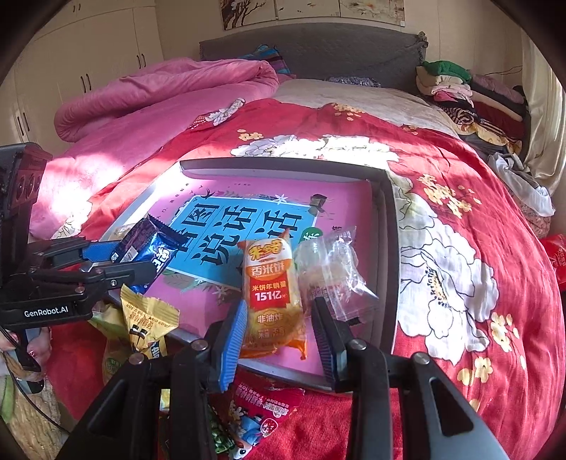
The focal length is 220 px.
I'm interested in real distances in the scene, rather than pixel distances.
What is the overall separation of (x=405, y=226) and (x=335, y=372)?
179 millimetres

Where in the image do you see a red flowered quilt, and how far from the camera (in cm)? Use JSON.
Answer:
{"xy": [460, 247], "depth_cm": 16.4}

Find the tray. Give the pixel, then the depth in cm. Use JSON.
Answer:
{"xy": [387, 247], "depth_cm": 16.1}

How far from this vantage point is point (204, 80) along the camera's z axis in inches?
23.48

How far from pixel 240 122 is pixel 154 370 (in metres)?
0.526

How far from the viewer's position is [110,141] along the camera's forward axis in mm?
355

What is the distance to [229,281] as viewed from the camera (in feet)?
0.581

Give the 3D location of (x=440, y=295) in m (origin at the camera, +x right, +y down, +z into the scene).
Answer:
(0.136, 0.041, 0.146)

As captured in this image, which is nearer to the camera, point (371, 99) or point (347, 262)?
point (347, 262)

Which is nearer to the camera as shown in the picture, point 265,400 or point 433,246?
point 265,400

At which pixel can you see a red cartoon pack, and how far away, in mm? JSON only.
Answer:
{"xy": [262, 400], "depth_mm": 94}

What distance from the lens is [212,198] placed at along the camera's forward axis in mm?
266

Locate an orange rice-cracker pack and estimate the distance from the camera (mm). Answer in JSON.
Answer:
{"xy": [271, 294], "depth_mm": 132}

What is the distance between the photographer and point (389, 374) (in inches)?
2.56

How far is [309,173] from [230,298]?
177mm

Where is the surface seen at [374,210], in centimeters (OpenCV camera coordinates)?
(9.6, -3.8, 20.6)

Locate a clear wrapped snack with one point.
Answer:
(333, 269)

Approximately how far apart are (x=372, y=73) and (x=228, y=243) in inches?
75.66

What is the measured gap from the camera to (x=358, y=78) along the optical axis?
4.073ft

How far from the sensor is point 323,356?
0.282 ft

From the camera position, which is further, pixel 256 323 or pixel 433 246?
pixel 433 246

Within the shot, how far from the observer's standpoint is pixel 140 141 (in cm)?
38.5

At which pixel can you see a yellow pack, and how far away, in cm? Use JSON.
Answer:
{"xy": [149, 318], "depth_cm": 9.5}
